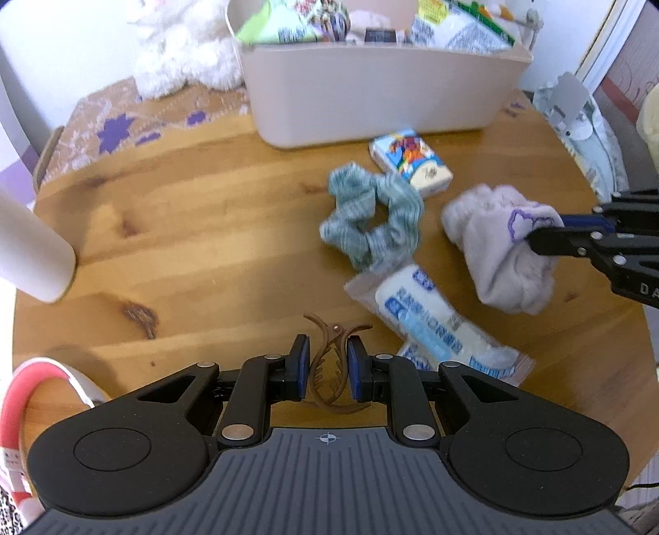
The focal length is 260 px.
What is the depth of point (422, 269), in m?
0.185
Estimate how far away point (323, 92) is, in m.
0.147
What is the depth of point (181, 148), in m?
0.210
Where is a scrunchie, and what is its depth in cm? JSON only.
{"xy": [355, 188], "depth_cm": 17.6}
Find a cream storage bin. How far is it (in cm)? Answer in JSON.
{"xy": [312, 93], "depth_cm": 14.7}
